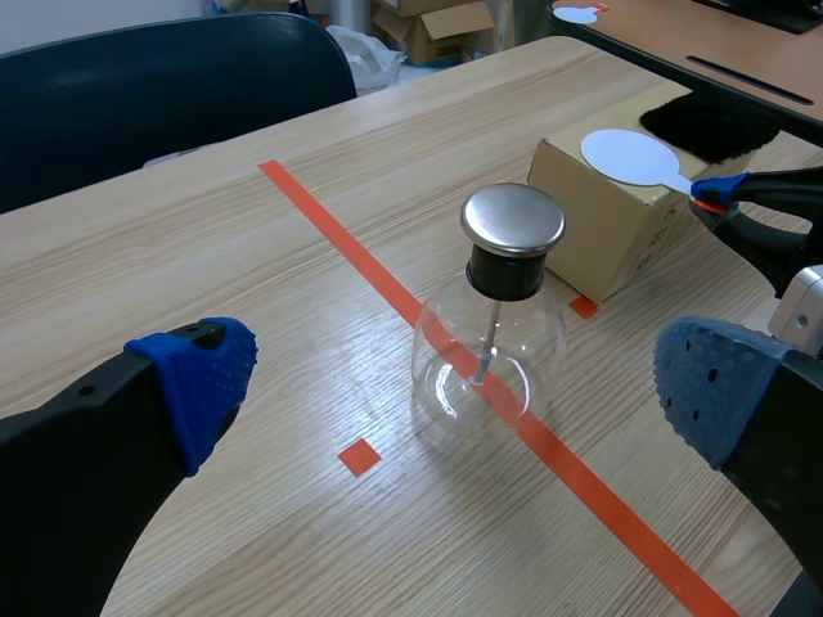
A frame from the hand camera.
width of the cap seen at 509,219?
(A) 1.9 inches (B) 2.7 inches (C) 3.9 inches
A
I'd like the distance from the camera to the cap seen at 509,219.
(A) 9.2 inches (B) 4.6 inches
A
